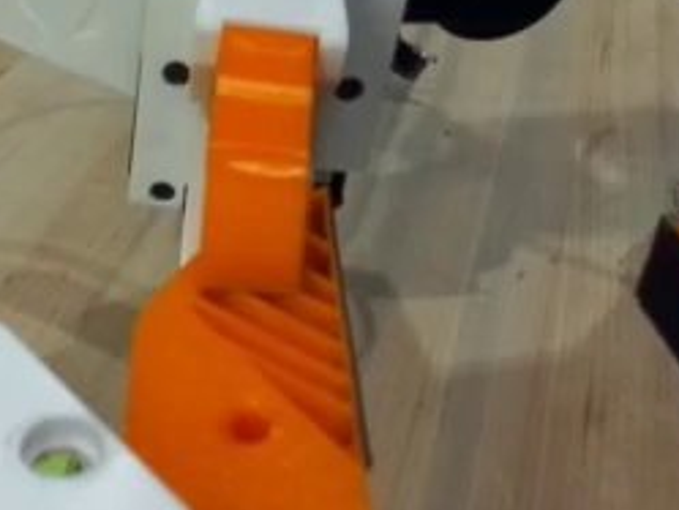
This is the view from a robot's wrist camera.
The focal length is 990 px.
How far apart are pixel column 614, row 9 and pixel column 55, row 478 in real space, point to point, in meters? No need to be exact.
It comes to 0.68 m.
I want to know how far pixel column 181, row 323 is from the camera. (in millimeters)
The camera is 110 mm from pixel column 181, row 323.
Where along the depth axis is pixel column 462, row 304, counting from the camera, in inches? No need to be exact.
The camera is 17 in from pixel column 462, row 304.
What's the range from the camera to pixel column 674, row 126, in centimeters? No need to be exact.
I'd estimate 58 cm.
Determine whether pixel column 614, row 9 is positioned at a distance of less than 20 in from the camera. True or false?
False.
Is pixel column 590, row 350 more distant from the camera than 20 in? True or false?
False.
